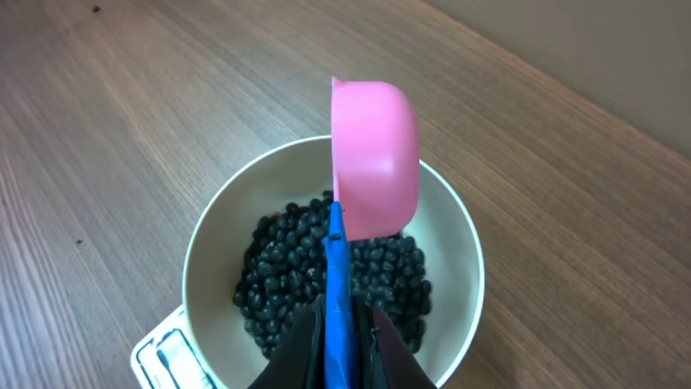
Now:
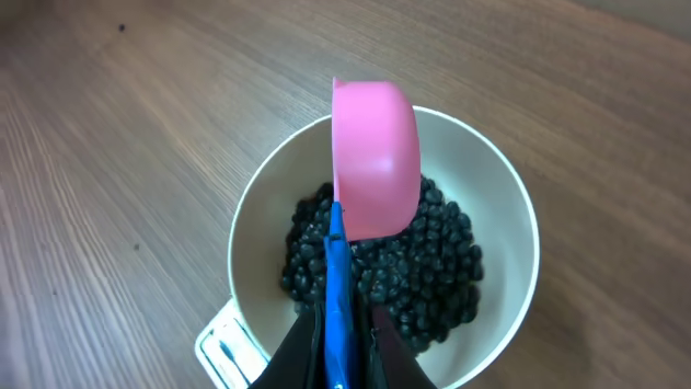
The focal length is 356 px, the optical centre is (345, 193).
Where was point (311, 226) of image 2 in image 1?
[271, 244]
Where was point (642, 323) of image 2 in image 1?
[564, 367]
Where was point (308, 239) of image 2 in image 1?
[266, 257]
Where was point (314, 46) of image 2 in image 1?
[296, 65]
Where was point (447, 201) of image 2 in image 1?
[405, 235]
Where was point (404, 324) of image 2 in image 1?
hidden
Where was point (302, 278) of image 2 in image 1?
[256, 296]
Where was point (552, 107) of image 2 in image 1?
[508, 159]
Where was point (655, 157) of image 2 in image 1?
[589, 216]
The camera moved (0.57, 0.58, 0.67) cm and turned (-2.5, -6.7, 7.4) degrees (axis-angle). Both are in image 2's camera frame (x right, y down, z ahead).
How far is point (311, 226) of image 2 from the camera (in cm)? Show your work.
Match in image 1: (271, 244)
Lens distortion: small
Corrected for the turn = (271, 244) rotated by (2.5, 6.7, -7.4) degrees = (320, 234)
Shift in x = 320 - 311 = 9 px, too small to triangulate
Estimated depth ~ 24.8 cm
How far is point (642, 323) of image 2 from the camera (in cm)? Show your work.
Match in image 1: (564, 367)
Lens distortion: small
Corrected for the turn = (564, 367) rotated by (2.5, 6.7, -7.4) degrees = (643, 328)
Shift in y = 328 - 323 = 5 px, too small to triangulate
Estimated depth ~ 23.1 cm
